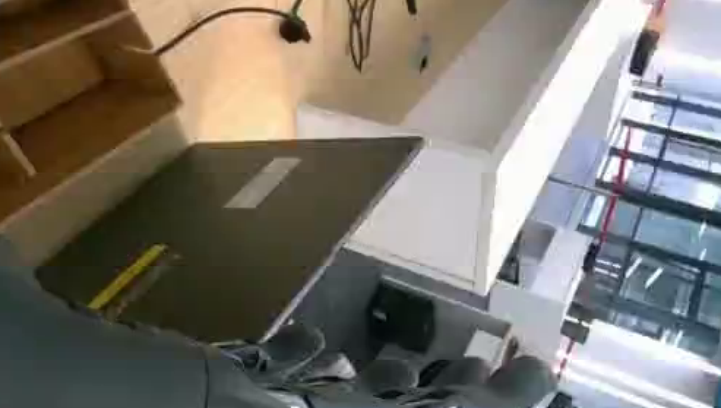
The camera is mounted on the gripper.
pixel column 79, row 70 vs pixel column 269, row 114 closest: pixel column 79, row 70
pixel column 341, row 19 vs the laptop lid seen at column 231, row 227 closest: laptop lid seen at column 231, row 227
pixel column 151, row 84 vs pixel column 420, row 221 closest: pixel column 151, row 84
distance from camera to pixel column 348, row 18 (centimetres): 77
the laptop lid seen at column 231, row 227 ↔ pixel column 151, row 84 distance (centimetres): 13
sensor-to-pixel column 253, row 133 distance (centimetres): 67
